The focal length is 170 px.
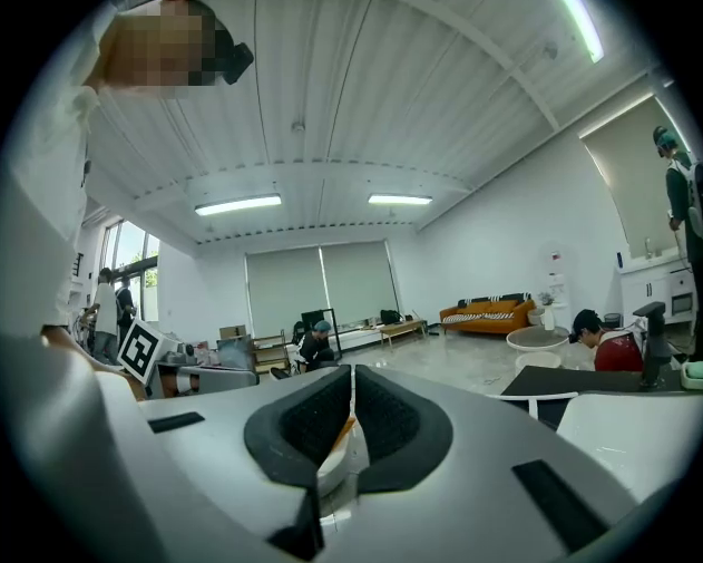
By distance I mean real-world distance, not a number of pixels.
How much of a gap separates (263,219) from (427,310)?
4563mm

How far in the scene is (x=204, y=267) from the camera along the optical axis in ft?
10.53

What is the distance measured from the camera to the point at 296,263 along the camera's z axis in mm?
3879

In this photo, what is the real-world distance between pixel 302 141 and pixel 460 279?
3.98 metres

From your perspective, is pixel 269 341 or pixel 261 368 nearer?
pixel 261 368

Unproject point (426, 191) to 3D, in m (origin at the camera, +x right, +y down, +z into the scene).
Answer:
(1.485, -1.810, 2.976)

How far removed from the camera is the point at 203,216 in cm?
235.5

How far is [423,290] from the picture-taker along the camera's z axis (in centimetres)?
446.3

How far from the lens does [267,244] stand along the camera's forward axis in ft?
12.00

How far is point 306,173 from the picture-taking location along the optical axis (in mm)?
2085

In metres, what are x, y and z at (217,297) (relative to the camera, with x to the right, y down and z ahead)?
(-3.014, 0.345, 3.227)

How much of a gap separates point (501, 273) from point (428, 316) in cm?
226.5

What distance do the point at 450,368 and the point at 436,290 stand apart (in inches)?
109.40

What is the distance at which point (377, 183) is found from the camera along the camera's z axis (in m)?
2.60

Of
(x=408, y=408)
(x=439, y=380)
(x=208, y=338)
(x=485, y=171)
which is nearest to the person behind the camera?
(x=408, y=408)

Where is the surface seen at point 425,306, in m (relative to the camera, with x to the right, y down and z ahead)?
(2.029, 0.676, 4.403)

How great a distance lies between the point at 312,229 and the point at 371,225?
1553 mm

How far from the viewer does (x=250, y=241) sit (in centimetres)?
355.7

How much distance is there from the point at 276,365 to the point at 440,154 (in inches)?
185.05

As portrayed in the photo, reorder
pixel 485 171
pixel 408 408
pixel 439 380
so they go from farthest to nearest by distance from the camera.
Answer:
pixel 485 171 → pixel 439 380 → pixel 408 408

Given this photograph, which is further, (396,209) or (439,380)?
(396,209)

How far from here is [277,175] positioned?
6.549 feet

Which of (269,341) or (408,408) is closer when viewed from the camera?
(408,408)
